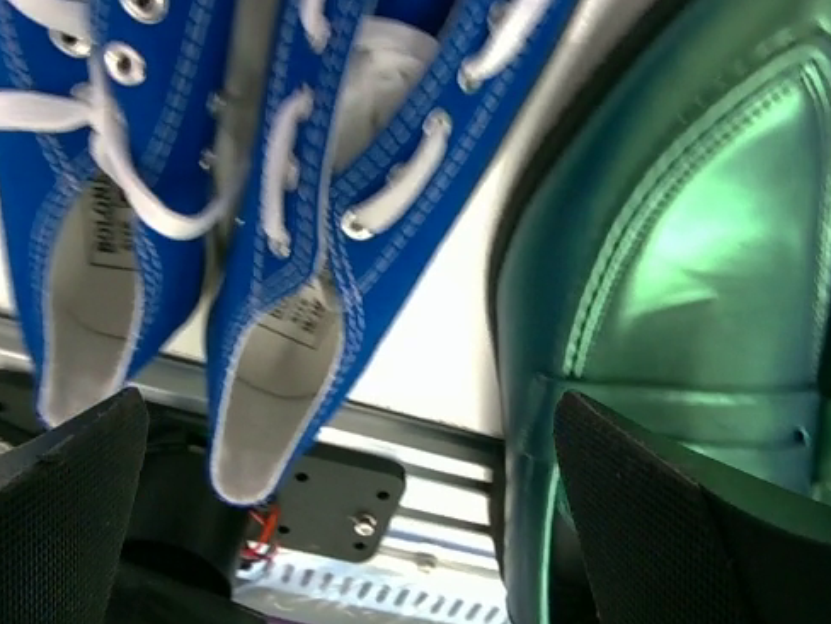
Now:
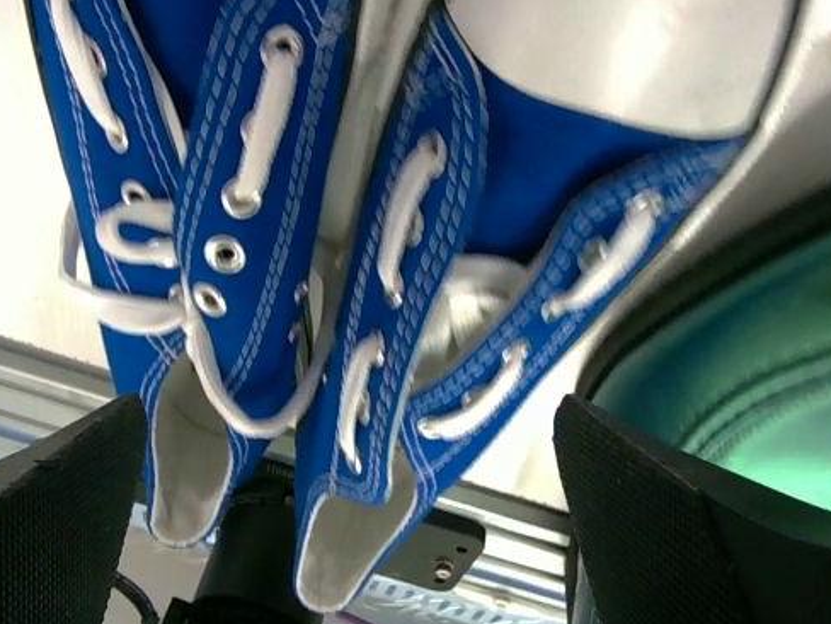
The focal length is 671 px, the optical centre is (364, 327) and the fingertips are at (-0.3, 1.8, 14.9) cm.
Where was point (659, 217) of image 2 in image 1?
out of view
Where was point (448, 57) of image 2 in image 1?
out of view
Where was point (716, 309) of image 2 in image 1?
[614, 105]
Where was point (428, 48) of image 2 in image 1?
out of view
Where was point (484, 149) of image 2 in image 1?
out of view
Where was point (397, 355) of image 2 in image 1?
[322, 108]
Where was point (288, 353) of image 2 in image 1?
[210, 136]
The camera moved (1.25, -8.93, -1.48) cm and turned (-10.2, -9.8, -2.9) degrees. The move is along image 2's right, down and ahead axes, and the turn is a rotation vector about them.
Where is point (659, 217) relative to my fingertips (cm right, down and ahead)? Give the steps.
Same point in image 1: out of view, so can't triangulate
Depth ≈ 15.5 cm
Right of the camera = (x - centre x) * depth / focal length = (659 - 364) * 15.5 / 671 = 6.8 cm
Down from the camera = (y - centre y) * depth / focal length = (217 - 327) * 15.5 / 671 = -2.5 cm
From the fingertips = (right, down, depth) - fingertips = (6.8, -2.5, 15.5) - (-0.3, 1.8, 14.9) = (7.1, -4.3, 0.6) cm
Would the fingertips close on that exact spot? no
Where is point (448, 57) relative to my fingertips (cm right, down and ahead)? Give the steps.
Same point in image 1: out of view, so can't triangulate
Depth ≈ 13.8 cm
Right of the camera = (x - centre x) * depth / focal length = (448 - 364) * 13.8 / 671 = 1.7 cm
Down from the camera = (y - centre y) * depth / focal length = (57 - 327) * 13.8 / 671 = -5.6 cm
From the fingertips = (right, down, depth) - fingertips = (1.7, -5.6, 13.8) - (-0.3, 1.8, 14.9) = (2.0, -7.4, -1.1) cm
Would the fingertips close on that exact spot? no
